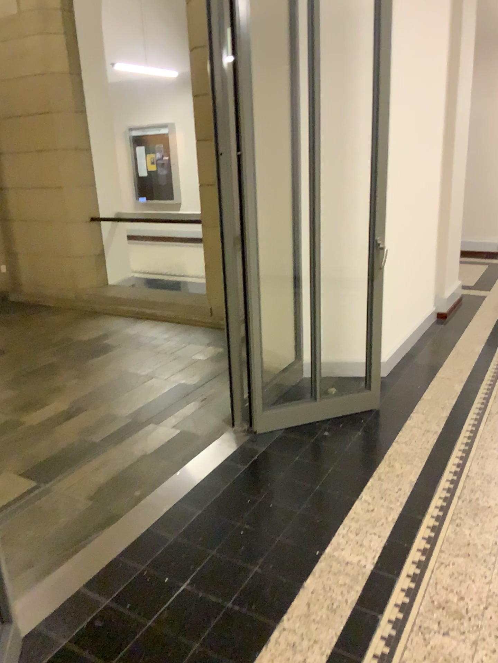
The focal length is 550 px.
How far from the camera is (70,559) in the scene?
7.41 ft

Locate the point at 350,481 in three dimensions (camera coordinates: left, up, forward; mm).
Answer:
(-503, -777, 2709)

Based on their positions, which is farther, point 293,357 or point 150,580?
point 293,357

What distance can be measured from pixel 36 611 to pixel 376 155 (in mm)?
2605

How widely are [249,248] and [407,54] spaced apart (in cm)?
222

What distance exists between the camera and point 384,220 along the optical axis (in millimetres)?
3061

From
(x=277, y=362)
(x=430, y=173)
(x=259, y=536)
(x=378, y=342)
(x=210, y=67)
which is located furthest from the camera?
(x=430, y=173)

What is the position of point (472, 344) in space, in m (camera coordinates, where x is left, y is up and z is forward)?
(-1.79, -0.16, 4.41)

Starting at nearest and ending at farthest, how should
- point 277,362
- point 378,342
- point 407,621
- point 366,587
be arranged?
point 407,621 → point 366,587 → point 378,342 → point 277,362

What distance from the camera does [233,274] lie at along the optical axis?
2.92m

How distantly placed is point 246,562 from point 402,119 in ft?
10.6

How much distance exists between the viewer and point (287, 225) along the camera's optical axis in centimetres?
365

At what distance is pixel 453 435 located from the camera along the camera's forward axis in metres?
3.08

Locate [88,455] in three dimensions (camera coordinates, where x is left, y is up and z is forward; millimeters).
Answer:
(891, -735, 3068)

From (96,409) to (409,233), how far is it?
2669 mm

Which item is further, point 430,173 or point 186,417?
point 430,173

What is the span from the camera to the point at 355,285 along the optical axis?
149 inches

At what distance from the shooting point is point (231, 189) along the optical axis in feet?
9.28

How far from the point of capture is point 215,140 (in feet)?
9.15

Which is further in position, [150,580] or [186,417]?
[186,417]

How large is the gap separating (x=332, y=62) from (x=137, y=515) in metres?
2.80

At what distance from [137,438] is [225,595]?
4.51 ft

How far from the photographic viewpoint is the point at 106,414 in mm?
3574
